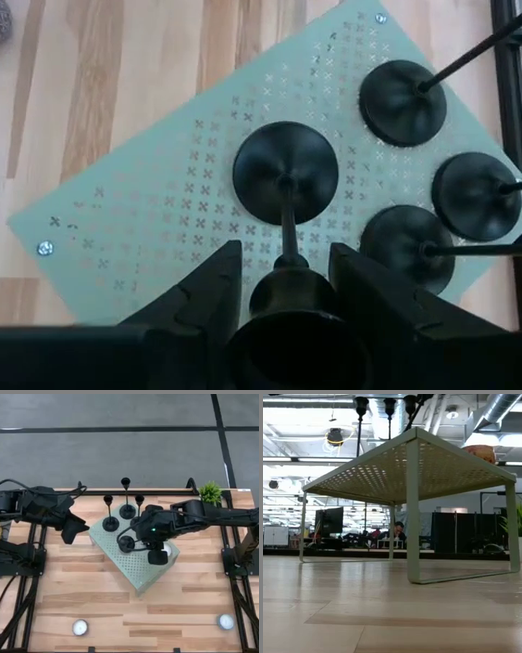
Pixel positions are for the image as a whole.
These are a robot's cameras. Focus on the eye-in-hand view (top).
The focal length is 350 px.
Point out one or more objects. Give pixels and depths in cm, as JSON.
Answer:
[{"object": "candle stick holder", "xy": [284, 171], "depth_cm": 21.5}, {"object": "green stand", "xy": [145, 226], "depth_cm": 22.7}]

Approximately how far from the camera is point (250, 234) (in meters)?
0.237

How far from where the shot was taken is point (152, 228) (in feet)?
0.746

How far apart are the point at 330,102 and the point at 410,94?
0.057 meters

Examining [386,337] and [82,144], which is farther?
[82,144]

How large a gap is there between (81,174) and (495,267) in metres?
0.463

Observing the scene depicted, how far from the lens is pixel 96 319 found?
0.697ft

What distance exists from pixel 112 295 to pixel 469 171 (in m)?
0.254

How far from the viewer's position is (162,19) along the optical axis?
41.8cm

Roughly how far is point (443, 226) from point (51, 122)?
0.390 meters

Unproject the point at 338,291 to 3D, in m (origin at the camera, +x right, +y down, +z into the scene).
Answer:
(0.021, 0.026, 0.096)

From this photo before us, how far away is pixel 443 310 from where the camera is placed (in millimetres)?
65

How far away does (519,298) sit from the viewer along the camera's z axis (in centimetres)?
42.5

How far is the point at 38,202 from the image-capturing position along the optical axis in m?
0.218

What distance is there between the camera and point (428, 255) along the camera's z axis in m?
0.233

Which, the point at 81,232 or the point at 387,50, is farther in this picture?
the point at 387,50

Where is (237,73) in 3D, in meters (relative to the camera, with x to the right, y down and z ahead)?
(-0.017, -0.088, 0.253)

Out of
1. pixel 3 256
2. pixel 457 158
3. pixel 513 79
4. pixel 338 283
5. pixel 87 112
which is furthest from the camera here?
pixel 513 79
